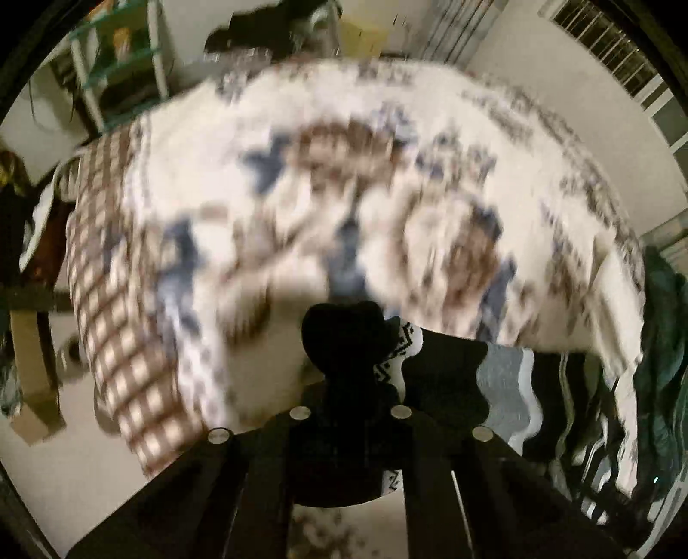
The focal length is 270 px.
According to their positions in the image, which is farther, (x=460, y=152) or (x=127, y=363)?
(x=460, y=152)

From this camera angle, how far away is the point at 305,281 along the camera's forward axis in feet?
0.691

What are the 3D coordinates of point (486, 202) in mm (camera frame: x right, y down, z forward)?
(185, -122, 301)

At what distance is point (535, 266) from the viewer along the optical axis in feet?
0.968

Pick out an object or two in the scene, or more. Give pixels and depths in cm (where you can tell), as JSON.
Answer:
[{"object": "patterned bedspread", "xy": [301, 181], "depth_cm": 23.9}, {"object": "striped sweater", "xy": [495, 379]}]

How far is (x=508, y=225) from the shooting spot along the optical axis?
30.1 centimetres

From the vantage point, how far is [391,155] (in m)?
0.282

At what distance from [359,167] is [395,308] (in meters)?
0.156

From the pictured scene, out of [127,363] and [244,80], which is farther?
[244,80]

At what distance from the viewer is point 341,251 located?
22.6 cm

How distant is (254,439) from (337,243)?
18.4 cm

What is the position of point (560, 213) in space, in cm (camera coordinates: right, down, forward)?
(42.4, -16.1, 37.6)

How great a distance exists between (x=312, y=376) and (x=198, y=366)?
0.088 meters

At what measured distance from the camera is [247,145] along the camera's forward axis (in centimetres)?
24.1

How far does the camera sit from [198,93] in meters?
0.269

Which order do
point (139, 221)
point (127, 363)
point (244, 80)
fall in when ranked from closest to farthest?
1. point (127, 363)
2. point (139, 221)
3. point (244, 80)

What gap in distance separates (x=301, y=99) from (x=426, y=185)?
8.37 inches

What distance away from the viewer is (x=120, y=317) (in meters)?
0.160
